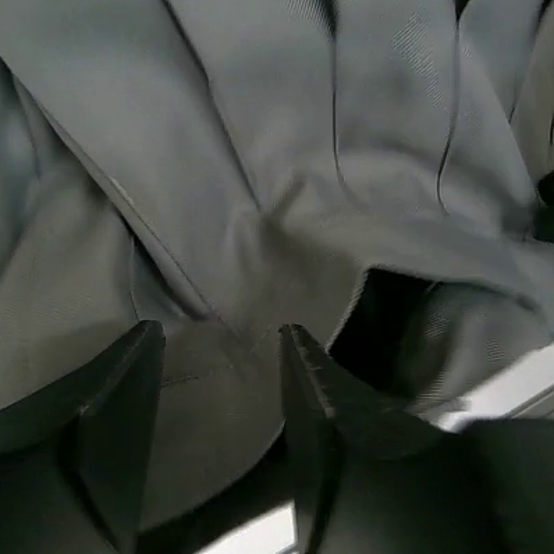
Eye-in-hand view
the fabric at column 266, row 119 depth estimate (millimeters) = 219
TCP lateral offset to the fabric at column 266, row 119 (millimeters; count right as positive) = 14
